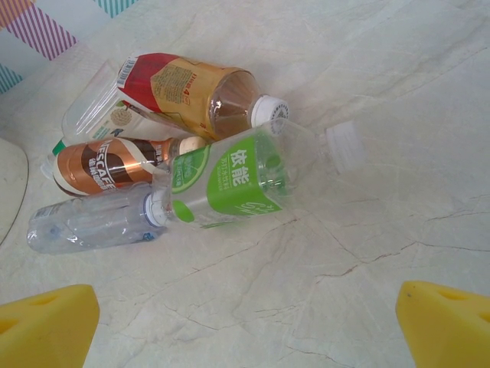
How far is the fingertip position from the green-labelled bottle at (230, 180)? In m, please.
0.119 meters

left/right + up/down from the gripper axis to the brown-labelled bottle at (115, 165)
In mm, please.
Left: 122 millimeters, then down: 36 millimeters

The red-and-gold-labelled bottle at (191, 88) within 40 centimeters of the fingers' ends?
Yes

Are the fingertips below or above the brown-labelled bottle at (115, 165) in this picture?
Below

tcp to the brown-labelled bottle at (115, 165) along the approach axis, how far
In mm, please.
195 millimeters

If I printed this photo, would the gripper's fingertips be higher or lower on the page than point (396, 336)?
Higher

